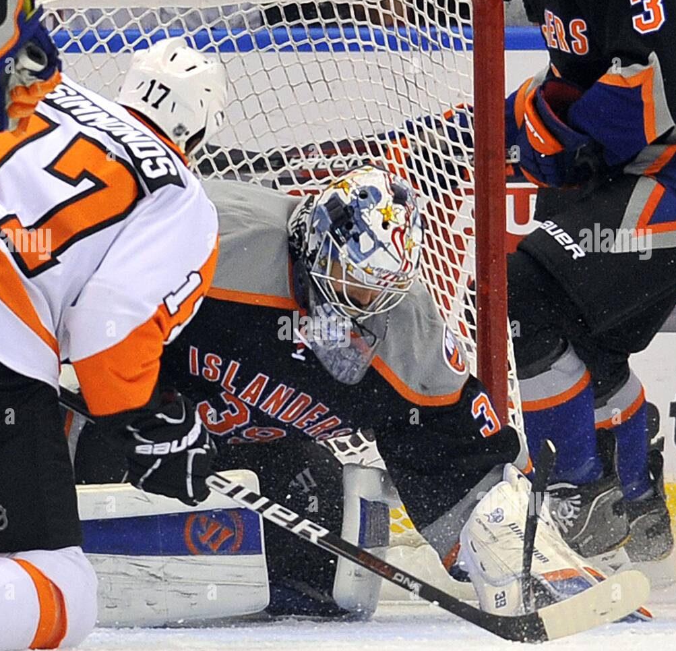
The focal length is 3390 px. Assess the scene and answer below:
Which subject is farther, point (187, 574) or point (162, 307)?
point (187, 574)

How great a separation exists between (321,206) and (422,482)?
0.58m

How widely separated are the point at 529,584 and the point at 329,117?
107cm

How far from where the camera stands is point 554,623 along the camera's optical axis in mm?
5158

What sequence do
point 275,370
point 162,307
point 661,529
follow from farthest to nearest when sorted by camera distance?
point 661,529, point 275,370, point 162,307

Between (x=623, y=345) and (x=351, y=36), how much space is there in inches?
35.7

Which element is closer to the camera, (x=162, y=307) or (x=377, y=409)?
(x=162, y=307)

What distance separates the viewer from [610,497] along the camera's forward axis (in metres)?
6.59

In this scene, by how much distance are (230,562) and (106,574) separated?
23 centimetres

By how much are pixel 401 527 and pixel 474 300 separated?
29.0 inches

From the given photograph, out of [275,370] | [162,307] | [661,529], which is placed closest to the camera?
[162,307]

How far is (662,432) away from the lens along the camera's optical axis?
7265 millimetres

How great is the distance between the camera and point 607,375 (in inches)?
263

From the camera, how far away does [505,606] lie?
18.3 feet

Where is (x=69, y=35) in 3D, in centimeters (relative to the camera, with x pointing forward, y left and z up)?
(589, 47, 50)

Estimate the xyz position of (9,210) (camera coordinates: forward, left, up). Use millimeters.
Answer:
(4882, 474, 166)

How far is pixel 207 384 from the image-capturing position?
5.75m

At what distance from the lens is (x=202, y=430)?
511 cm

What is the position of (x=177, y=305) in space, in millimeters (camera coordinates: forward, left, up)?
(4831, 229, 28)

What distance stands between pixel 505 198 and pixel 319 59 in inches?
20.5

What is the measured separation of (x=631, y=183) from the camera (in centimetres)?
639

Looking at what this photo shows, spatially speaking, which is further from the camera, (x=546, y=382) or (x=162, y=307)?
(x=546, y=382)

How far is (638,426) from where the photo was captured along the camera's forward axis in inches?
267
